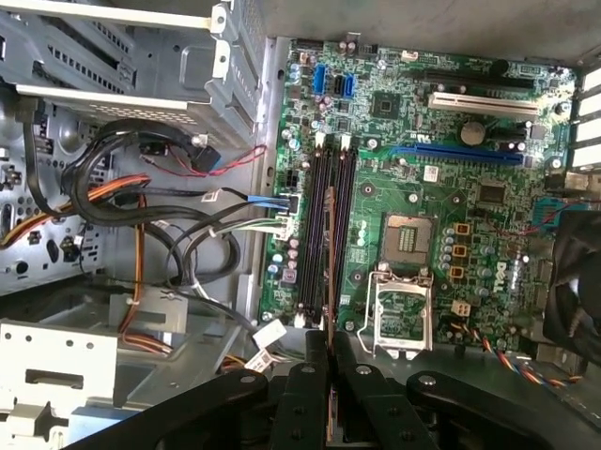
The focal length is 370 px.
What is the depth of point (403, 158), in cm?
30.2
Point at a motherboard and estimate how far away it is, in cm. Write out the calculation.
Pixel: (420, 164)
Opposite edges: (402, 351), (436, 53)
Span in the image = √((436 − 402)² + (351 − 53)²) = 300 px
Real span ≈ 24.6 cm
Depth = focal length × real span / span in the image = 370 × 24.6 / 300 = 30.3 cm
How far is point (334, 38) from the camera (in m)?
0.304
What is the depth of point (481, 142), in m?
0.309
